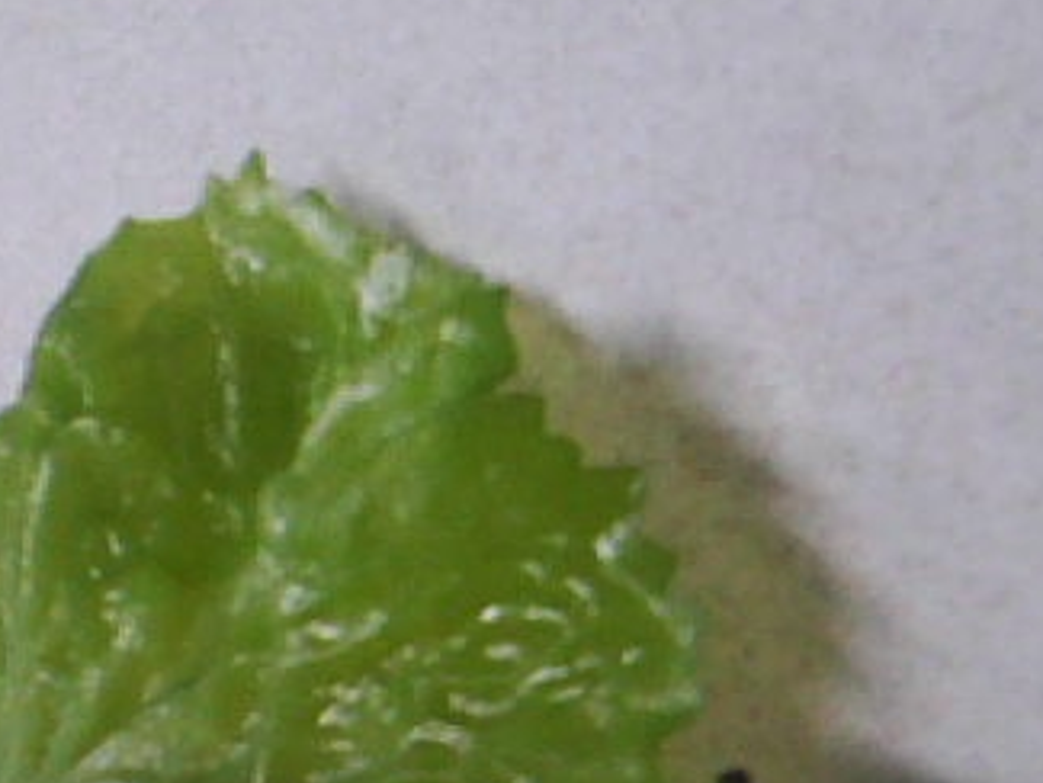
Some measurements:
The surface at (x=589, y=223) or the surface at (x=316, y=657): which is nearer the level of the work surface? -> The surface at (x=589, y=223).
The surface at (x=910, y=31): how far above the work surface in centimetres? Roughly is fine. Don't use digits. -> Zero centimetres.
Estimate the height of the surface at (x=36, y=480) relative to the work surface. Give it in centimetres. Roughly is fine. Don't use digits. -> Three centimetres.
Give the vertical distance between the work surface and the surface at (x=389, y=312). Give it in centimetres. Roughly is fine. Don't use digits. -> Two centimetres.
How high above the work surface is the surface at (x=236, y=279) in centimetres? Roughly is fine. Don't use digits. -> Two centimetres.
